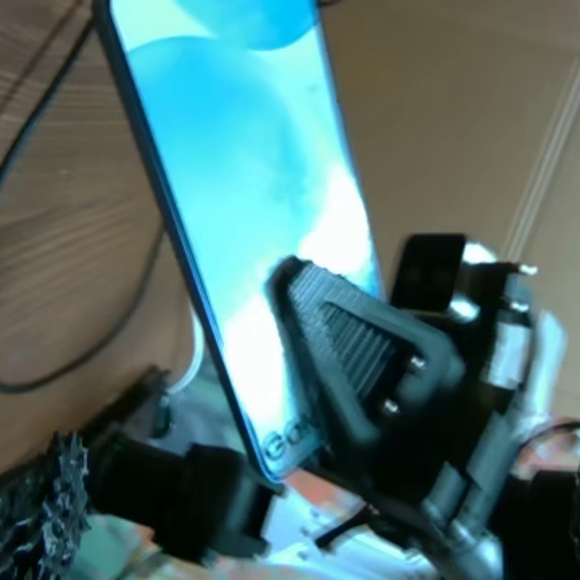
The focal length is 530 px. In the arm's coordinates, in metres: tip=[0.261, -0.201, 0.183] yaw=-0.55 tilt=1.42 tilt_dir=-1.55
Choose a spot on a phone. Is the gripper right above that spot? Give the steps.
Phone: pixel (219, 65)
Going straight down, the gripper lands: left of the picture
Error right in the picture ≈ 0.093 m
Error up in the picture ≈ -0.044 m
Picture right, in the arm's axes = (cos(yaw), sin(yaw)) = (cos(-0.55), sin(-0.55)) = (0.853, -0.523)
Picture up, in the arm's axes = (-sin(yaw), cos(yaw)) = (0.523, 0.853)
Move = error right * picture right + error up * picture up = 0.093 * (0.853, -0.523) + (-0.044) * (0.523, 0.853) = (0.056, -0.086) m
Target = tip + move = (0.261, -0.201) + (0.056, -0.086) = (0.317, -0.287) m
Distance to move = sqrt(0.056^2 + (-0.086)^2) = 0.103 m
Lined up (within 0.02 m)? 0.103 >= 0.02, so no
